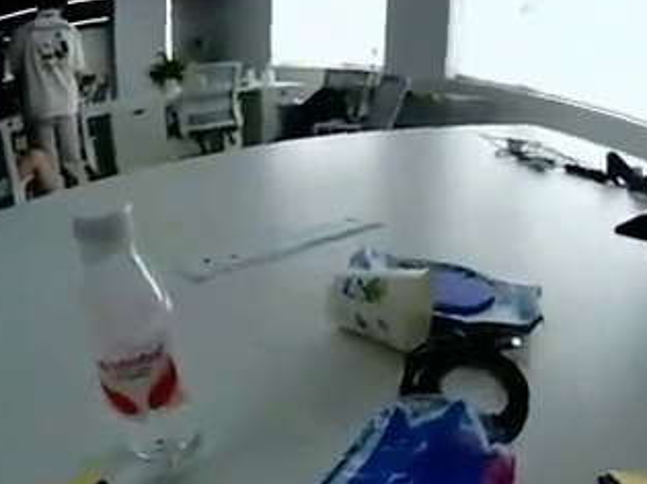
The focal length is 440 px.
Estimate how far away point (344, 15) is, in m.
3.110
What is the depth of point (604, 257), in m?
0.568
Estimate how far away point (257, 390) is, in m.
0.334
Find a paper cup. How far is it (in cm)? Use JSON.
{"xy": [387, 306], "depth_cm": 35.2}
